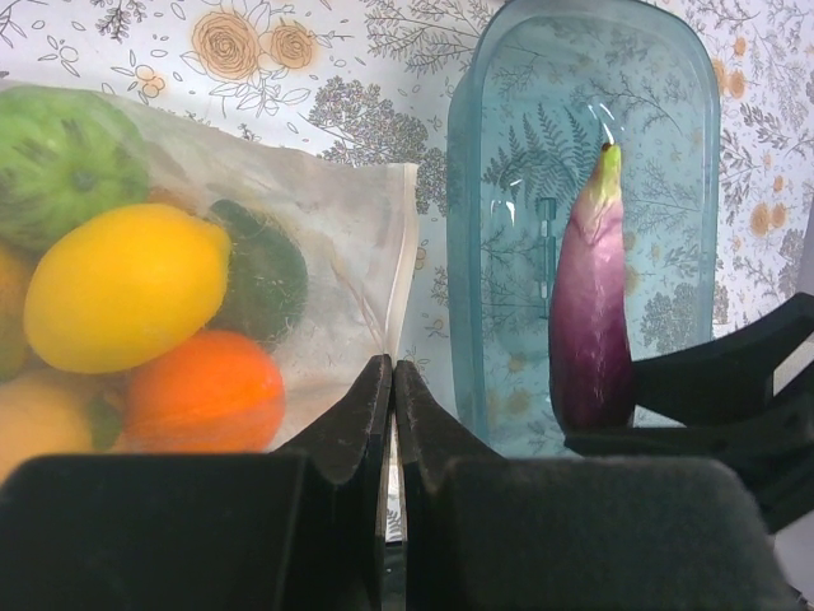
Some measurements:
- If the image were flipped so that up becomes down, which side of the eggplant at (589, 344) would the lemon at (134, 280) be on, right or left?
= left
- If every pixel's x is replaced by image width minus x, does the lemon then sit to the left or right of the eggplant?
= right
